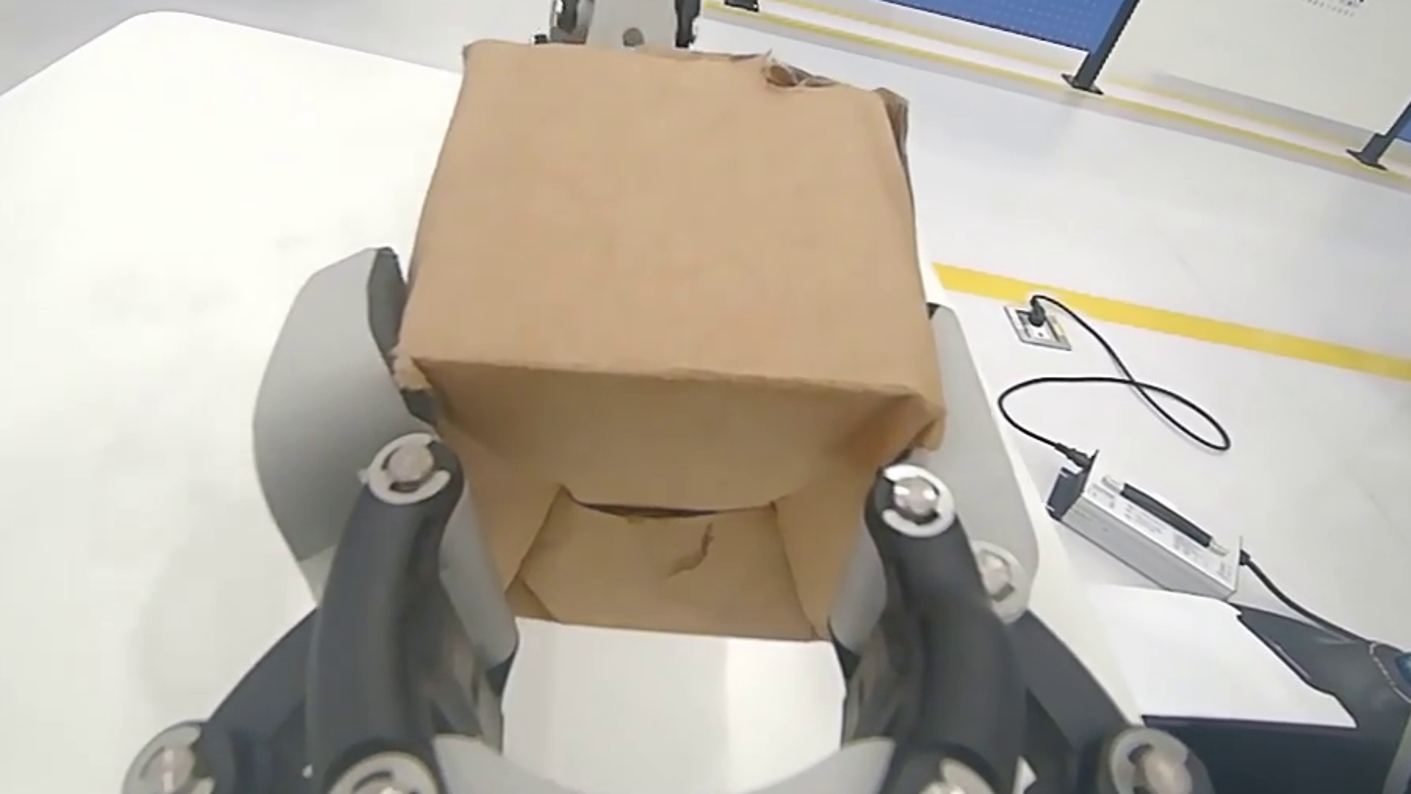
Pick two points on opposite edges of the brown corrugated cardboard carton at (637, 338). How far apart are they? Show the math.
True span ≈ 6.6 cm
Edge pixels: (402, 322), (935, 359)
Span in pixels = √((935 - 402)² + (359 - 322)²) = 534 px
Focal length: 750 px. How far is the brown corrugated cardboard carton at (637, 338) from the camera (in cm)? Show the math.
Distance from the camera = focal length × true span / span in pixels = 750 × 6.6 / 534 = 9.3 cm
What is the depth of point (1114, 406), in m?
1.492
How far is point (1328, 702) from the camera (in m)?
0.599
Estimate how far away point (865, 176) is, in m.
0.113
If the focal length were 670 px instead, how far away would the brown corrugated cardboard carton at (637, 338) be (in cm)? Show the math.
Distance from the camera = focal length × true span / span in pixels = 670 × 6.6 / 534 = 8.3 cm
